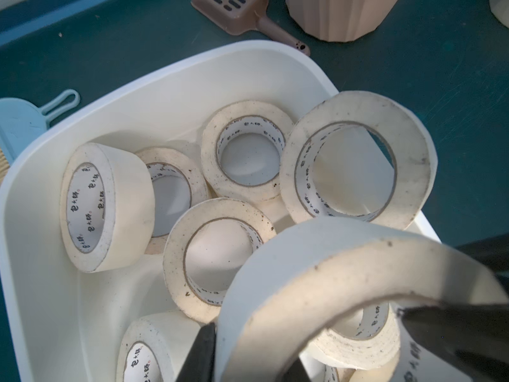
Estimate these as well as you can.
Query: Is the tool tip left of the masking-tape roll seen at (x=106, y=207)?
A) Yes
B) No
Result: B) No
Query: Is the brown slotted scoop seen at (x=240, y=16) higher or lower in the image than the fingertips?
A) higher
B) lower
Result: A) higher
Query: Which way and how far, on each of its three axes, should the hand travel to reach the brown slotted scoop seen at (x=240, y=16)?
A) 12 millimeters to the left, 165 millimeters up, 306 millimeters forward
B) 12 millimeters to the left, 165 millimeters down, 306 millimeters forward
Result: A) 12 millimeters to the left, 165 millimeters up, 306 millimeters forward
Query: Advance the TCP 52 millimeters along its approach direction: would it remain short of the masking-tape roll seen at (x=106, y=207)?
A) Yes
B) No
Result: A) Yes
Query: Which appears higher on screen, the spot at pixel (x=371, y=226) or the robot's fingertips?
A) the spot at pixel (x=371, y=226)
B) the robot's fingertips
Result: A) the spot at pixel (x=371, y=226)
